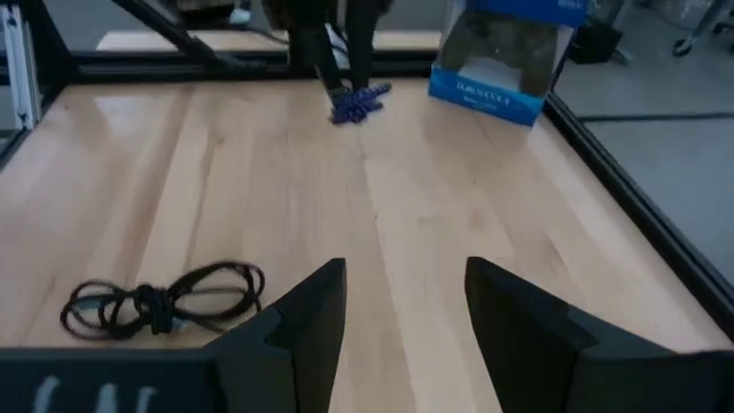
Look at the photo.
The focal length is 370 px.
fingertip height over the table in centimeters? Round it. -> 21 cm
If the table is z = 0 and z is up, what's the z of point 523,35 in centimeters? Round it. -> 12 cm
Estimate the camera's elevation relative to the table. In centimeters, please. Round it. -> 30 cm
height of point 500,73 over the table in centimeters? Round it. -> 6 cm
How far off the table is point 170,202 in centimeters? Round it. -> 0 cm
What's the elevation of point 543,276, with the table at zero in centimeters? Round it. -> 0 cm
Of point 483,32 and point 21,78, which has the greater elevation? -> point 483,32
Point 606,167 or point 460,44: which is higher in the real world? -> point 460,44
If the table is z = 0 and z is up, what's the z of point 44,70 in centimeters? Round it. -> 3 cm
